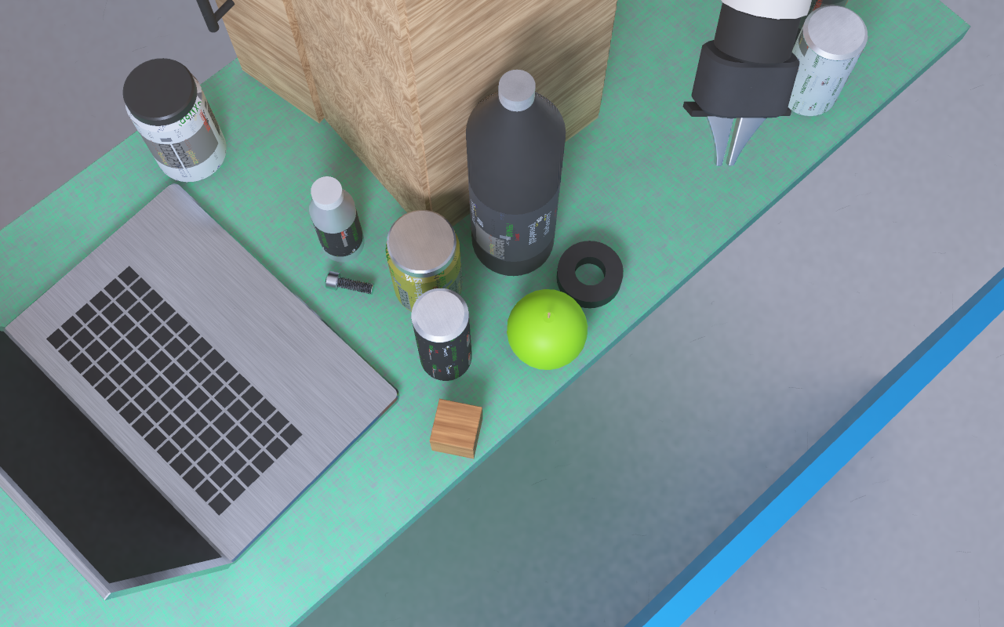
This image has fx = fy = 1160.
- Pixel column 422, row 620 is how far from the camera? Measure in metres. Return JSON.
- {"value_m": 1.95}
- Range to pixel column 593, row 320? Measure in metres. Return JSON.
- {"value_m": 1.21}
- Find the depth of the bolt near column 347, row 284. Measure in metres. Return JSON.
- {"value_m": 1.20}
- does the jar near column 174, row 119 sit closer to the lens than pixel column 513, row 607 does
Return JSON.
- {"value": true}
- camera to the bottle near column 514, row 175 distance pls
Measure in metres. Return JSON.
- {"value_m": 1.00}
